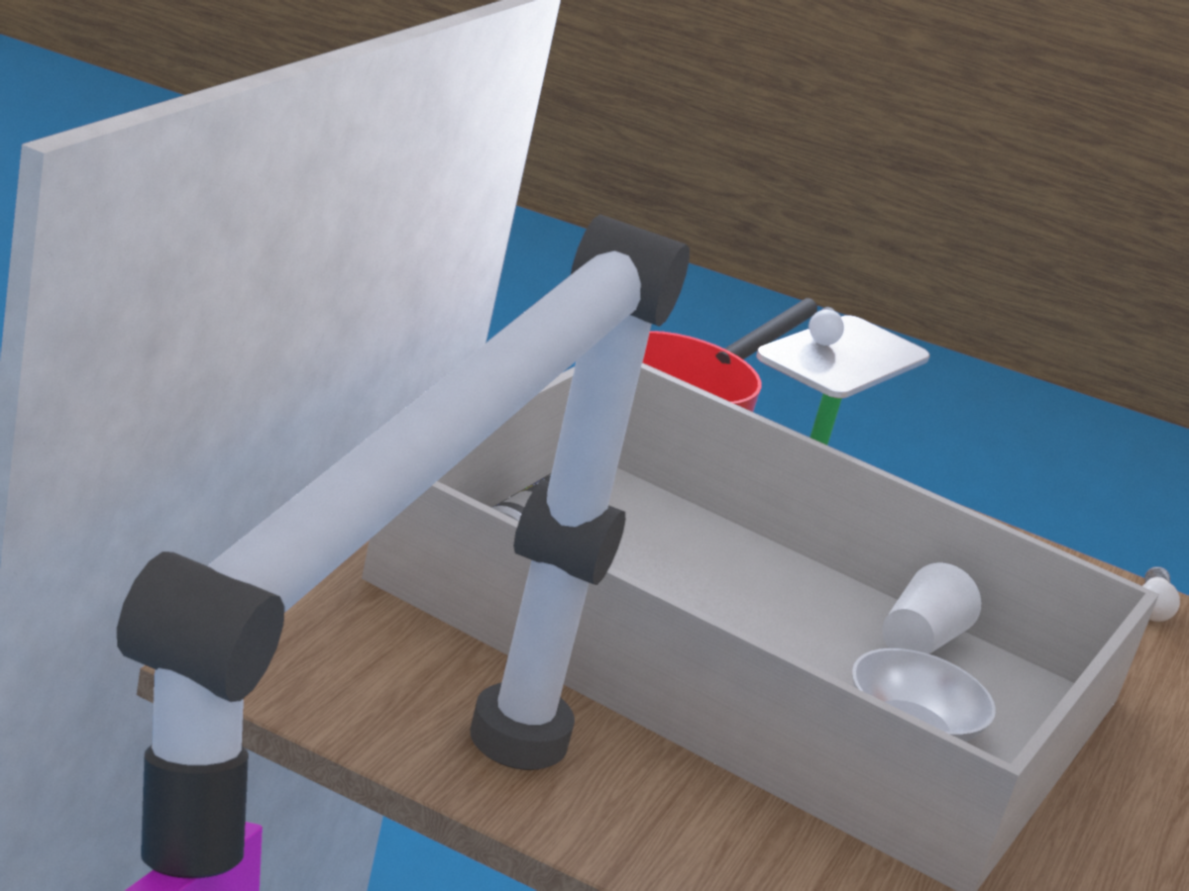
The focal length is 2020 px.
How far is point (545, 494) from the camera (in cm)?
153.7
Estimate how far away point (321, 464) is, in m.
2.125
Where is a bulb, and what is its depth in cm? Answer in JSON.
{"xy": [826, 327], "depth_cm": 208.3}
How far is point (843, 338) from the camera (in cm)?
213.7
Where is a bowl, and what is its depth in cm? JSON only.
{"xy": [926, 690], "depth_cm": 182.2}
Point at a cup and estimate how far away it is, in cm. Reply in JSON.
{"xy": [932, 609], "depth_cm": 185.9}
